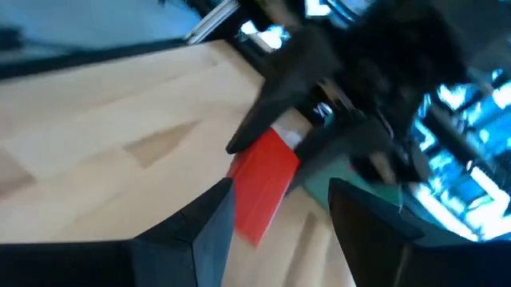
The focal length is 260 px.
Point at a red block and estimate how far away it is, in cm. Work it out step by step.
Location: (265, 166)
Endpoints: (229, 171), (282, 197)
Apparent size = sqrt((282 - 229)**2 + (197 - 171)**2) = 59 px
Real size ~ 3.1 cm
Depth = focal length * real size / apparent size = 260 * 3.1 / 59 = 13.7 cm
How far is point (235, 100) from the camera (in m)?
0.42
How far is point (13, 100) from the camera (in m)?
0.22
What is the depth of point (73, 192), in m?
0.20
